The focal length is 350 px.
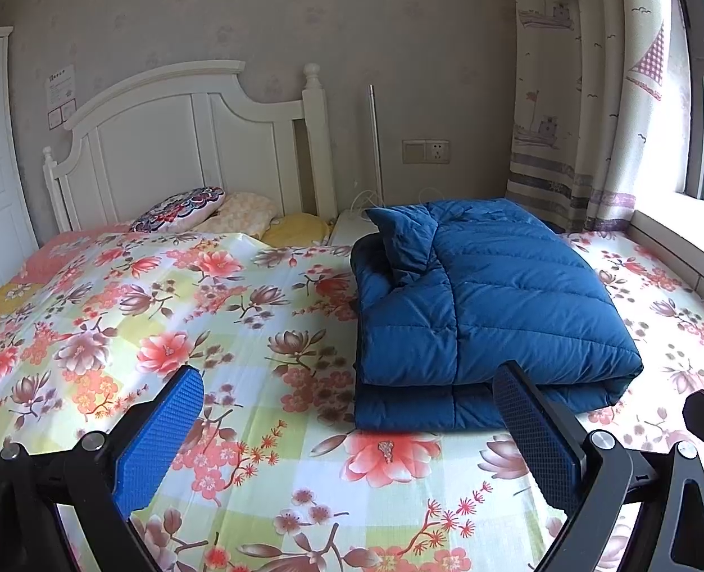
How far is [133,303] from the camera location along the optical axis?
421 mm

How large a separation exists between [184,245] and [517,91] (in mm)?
1009

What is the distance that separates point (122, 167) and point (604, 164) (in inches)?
67.43

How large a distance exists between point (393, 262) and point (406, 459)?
0.606ft

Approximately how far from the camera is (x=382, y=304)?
0.866ft

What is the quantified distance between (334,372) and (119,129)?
4.883ft

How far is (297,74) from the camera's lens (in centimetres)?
107.5

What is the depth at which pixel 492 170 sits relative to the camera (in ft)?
3.91

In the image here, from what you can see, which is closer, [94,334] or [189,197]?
[94,334]

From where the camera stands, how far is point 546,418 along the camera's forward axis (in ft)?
0.25

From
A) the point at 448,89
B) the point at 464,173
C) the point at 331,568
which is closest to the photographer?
the point at 331,568

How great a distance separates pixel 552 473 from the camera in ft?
0.22

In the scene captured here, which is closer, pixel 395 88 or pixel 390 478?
pixel 390 478

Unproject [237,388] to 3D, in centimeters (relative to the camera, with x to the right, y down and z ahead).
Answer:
(-11.6, 10.5, 33.0)

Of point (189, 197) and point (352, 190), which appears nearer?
point (189, 197)

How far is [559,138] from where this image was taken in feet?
2.60

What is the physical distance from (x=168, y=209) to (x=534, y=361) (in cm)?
113.7

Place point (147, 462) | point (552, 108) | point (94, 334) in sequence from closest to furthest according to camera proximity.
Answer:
point (147, 462) < point (94, 334) < point (552, 108)

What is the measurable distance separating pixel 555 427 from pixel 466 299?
18.5cm

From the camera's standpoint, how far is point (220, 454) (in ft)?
0.85

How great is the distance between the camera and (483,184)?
122.1 centimetres

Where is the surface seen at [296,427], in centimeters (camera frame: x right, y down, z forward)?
(-4.8, 12.5, 28.6)

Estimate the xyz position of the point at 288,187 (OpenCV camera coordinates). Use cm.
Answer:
(-23.7, -36.7, 124.7)
